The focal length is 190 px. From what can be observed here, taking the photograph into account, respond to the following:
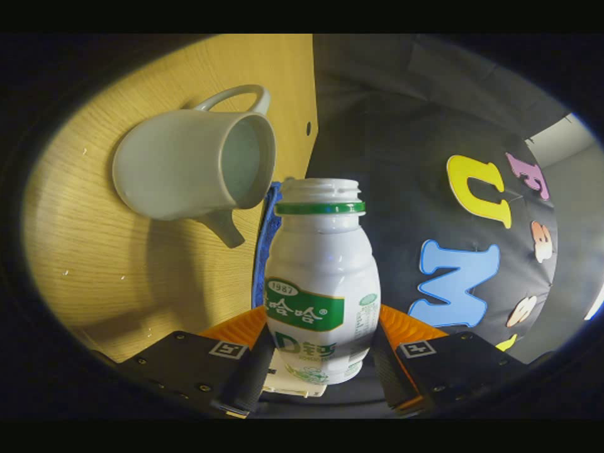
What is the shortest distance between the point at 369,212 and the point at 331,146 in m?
0.290

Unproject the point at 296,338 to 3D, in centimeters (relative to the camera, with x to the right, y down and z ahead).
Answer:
(-0.3, 6.5, 8.2)

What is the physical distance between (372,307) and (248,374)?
7.3 cm

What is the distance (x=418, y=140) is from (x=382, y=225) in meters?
0.406

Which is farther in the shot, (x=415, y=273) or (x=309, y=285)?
(x=415, y=273)

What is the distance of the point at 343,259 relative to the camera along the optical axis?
7.8 centimetres

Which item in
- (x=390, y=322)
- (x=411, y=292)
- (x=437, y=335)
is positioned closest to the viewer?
(x=437, y=335)

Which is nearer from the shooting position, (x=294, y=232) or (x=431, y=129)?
(x=294, y=232)

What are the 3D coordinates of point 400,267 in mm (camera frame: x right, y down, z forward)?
(269, 123, 458)

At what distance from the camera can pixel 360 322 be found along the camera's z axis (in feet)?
0.269

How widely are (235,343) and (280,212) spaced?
0.076m

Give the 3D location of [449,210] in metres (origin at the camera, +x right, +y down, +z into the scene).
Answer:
(0.470, -0.072, 0.464)

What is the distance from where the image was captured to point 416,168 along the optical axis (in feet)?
1.676

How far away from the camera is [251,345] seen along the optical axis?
0.077 m

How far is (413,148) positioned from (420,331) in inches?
26.47

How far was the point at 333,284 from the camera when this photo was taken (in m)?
0.075

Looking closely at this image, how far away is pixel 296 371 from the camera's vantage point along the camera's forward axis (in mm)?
92

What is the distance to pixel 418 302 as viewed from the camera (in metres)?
0.441

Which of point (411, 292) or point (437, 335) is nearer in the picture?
point (437, 335)

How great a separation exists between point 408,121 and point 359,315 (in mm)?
722

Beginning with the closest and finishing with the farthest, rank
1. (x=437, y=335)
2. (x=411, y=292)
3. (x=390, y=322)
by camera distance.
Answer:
(x=437, y=335) → (x=390, y=322) → (x=411, y=292)

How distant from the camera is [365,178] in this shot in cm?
52.7

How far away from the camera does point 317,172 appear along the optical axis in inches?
21.86
